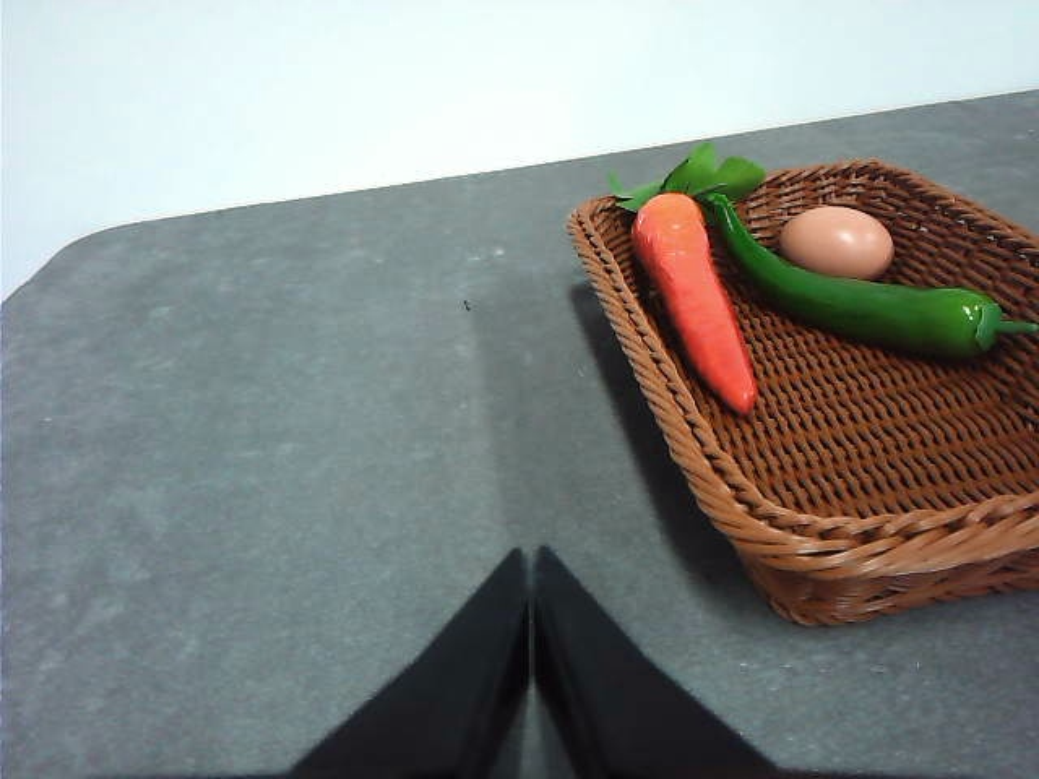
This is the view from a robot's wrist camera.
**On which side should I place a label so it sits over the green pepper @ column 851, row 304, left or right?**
Right.

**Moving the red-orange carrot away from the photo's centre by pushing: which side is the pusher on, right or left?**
Left.

